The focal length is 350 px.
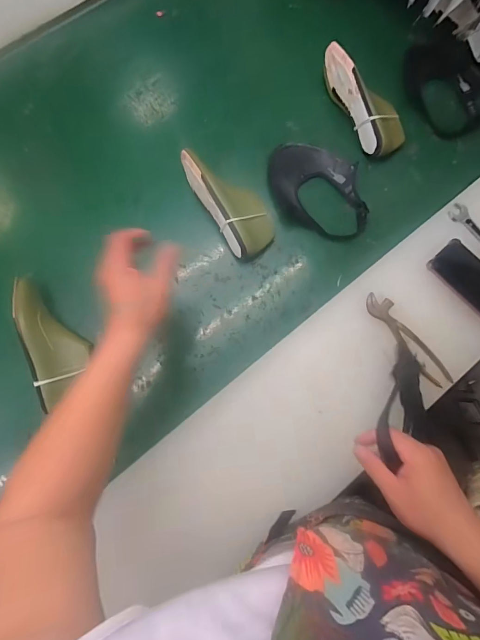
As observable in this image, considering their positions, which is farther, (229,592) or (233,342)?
(233,342)

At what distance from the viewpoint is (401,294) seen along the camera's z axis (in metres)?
0.629

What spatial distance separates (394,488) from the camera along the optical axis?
1.320ft

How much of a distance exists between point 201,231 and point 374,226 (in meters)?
0.345

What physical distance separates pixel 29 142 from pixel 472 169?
89.4cm

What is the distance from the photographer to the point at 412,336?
60.4cm

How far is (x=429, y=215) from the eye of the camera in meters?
0.684

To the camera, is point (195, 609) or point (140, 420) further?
point (140, 420)

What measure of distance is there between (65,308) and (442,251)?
27.26 inches

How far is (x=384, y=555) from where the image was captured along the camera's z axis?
1.129 feet

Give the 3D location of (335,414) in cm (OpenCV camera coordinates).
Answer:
(15.8, 15.3, 59.2)

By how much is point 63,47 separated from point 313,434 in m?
0.933

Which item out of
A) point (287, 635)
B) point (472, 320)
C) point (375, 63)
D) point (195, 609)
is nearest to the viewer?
point (287, 635)

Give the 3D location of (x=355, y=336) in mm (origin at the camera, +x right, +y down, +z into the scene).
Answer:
(200, 27, 613)

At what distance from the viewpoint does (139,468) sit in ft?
1.805

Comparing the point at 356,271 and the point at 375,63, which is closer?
the point at 356,271

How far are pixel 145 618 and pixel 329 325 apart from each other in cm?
48.4

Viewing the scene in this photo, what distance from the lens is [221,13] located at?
880 millimetres

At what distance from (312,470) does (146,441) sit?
297 mm

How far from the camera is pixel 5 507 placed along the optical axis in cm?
33.9

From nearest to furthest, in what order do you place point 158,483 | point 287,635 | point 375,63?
point 287,635
point 158,483
point 375,63

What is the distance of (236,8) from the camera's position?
86.7cm

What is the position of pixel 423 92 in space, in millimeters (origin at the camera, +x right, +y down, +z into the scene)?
(391, -487, 727)
